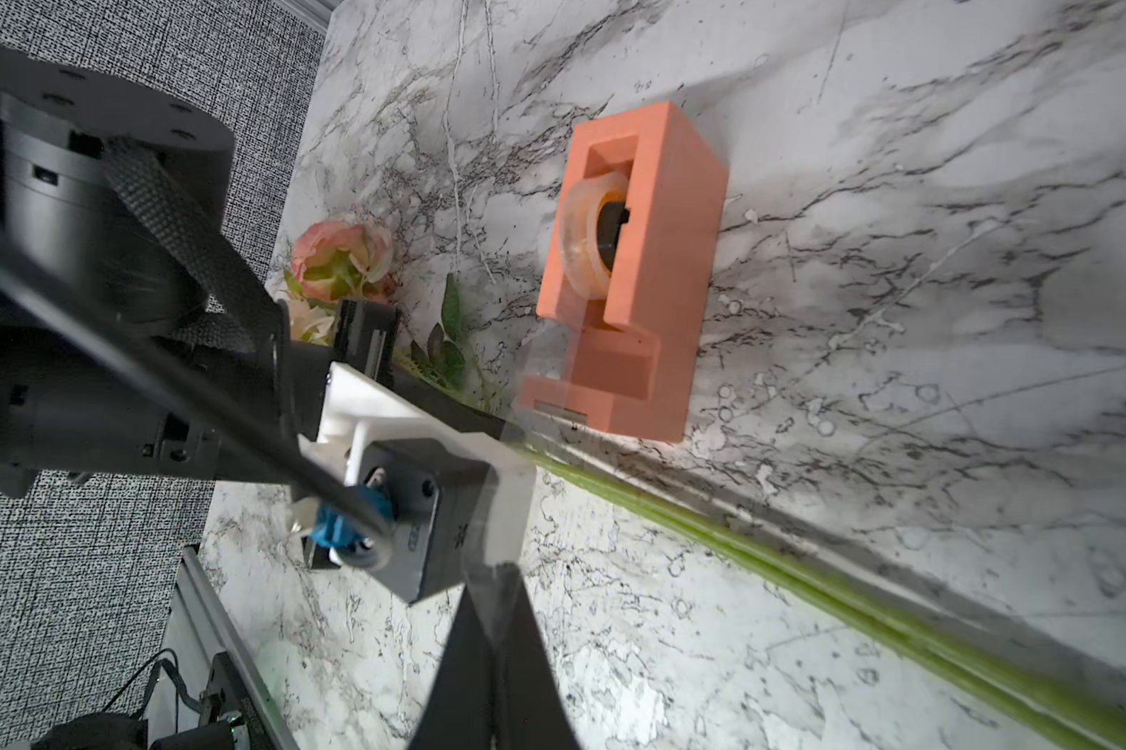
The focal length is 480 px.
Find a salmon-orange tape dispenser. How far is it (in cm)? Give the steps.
Pixel: (635, 266)
Edge pixels: (597, 431), (665, 102)
Size in the image = sqrt((665 - 597)^2 + (431 - 102)^2) = 336 px
Real size: about 11.3 cm
Distance from the camera = focal length * real size / size in the image = 480 * 11.3 / 336 = 16.1 cm
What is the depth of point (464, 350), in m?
0.317
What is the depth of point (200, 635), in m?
0.527
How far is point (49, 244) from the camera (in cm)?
14.0
